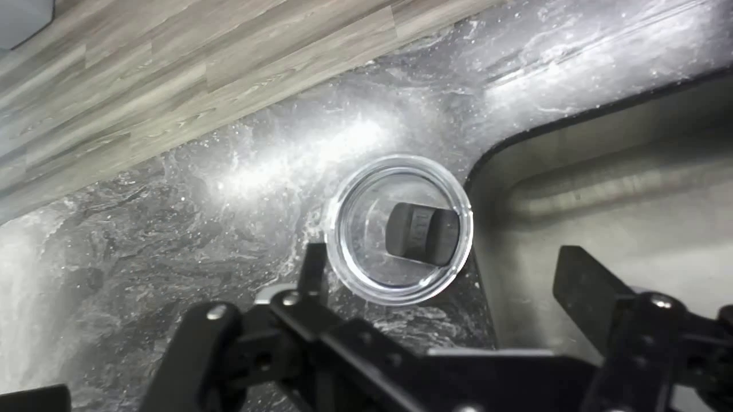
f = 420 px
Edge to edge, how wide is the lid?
9.2 cm wide.

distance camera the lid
About 26.5 cm from the camera.

